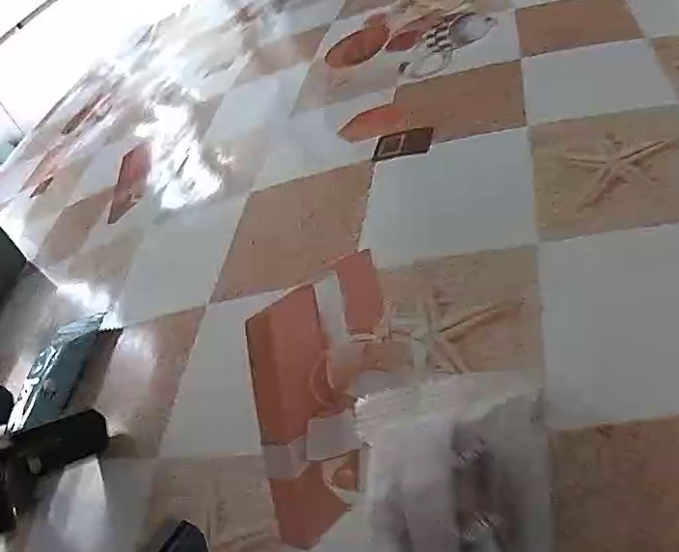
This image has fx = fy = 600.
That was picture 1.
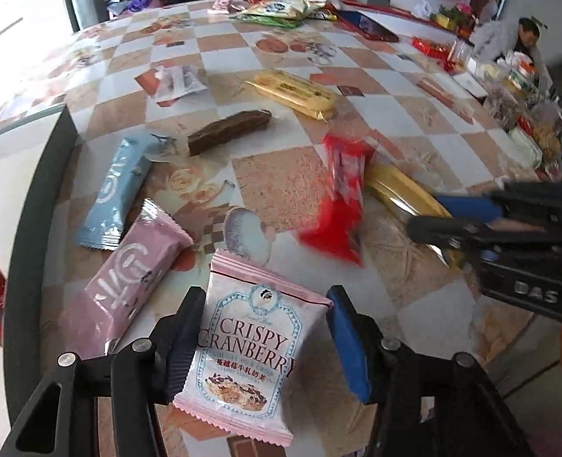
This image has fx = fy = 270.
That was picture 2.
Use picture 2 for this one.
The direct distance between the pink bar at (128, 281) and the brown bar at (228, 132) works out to 12 cm.
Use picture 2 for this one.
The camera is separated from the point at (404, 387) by 6 cm.
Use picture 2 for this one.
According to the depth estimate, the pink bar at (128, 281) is 12 cm from the camera.
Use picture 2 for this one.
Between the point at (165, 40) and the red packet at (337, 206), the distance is 36 cm.
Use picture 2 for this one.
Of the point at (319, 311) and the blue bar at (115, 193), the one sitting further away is the blue bar at (115, 193).
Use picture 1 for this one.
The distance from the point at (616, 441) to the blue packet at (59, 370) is 21 cm.
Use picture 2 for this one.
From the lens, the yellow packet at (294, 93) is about 21 cm away.
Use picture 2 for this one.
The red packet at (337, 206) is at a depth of 14 cm.
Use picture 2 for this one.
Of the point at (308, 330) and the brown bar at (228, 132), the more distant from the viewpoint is the brown bar at (228, 132).
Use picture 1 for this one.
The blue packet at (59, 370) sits 23 cm from the camera.
